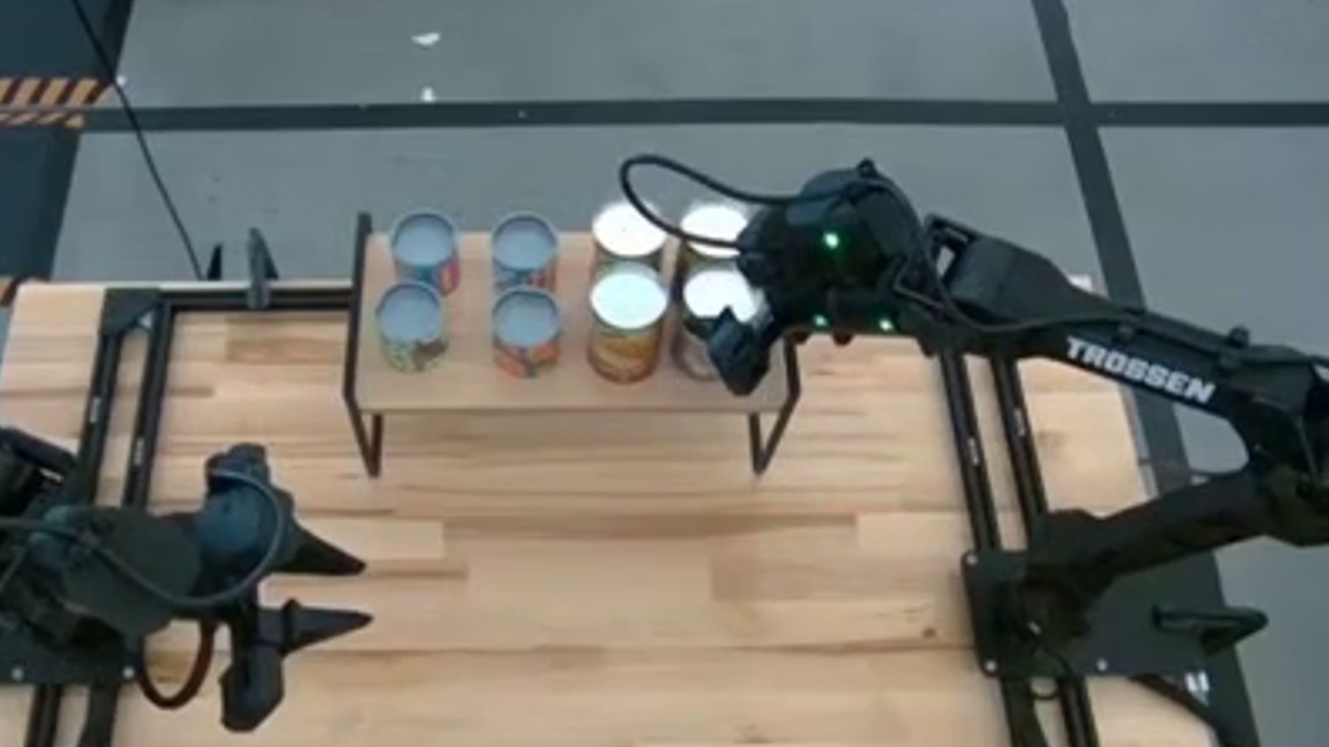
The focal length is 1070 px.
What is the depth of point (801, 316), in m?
0.829
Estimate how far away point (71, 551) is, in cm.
52.2
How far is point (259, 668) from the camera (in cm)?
60.6
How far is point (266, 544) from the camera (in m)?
0.601
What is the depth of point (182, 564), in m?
0.616
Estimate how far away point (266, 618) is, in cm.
63.8
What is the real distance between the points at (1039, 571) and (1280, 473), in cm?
26.3
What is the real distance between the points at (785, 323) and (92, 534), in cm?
54.5
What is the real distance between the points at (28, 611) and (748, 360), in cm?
61.7
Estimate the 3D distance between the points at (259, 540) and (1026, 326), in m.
0.505
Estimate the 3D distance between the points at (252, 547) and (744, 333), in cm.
41.4
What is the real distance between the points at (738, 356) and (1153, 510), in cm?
34.3
